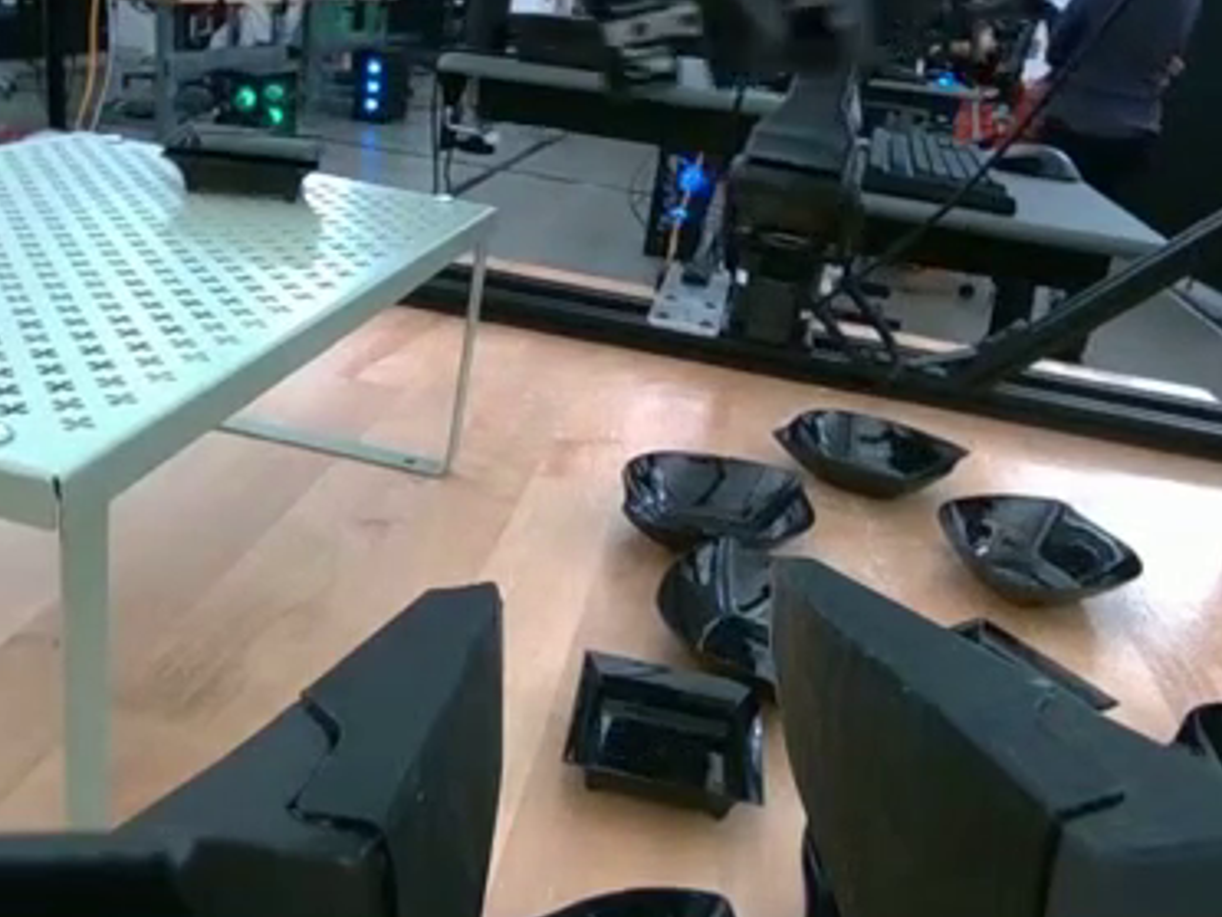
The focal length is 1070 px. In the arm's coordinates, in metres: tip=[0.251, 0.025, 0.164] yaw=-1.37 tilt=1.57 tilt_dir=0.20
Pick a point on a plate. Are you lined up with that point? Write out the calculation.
Plate: at (251, 165)
Where the gripper would land, going straight down: below the picture
Error right in the picture ≈ -0.123 m
Error up in the picture ≈ 0.344 m
Picture right, in the arm's axes = (cos(yaw), sin(yaw)) = (cos(-1.37), sin(-1.37)) = (0.199, -0.980)
Picture up, in the arm's axes = (-sin(yaw), cos(yaw)) = (0.980, 0.199)
Move = error right · picture right + error up · picture up = -0.123 · (0.199, -0.980) + 0.344 · (0.980, 0.199) = (0.313, 0.189) m
New position = tip + move = (0.251, 0.025) + (0.313, 0.189) = (0.564, 0.214) m
Length of the move = √(0.313² + 0.189²) = 0.366 m
Lined up (within 0.02 m)? 0.366 ≥ 0.02, so no
